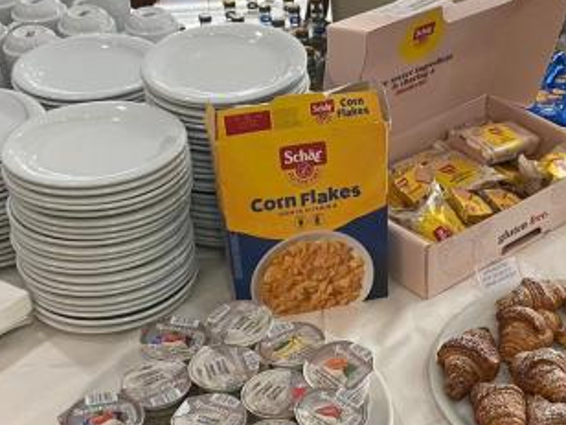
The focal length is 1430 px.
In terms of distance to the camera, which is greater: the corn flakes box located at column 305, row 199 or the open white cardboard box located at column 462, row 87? I'd go with the open white cardboard box.
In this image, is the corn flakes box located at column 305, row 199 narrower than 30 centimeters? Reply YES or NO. YES.
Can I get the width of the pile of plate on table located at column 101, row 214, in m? 0.195 meters, roughly.
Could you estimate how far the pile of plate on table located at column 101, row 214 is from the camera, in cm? 151.8 centimeters from the camera.
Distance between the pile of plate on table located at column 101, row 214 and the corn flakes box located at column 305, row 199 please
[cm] It comes to 21.8 centimeters.
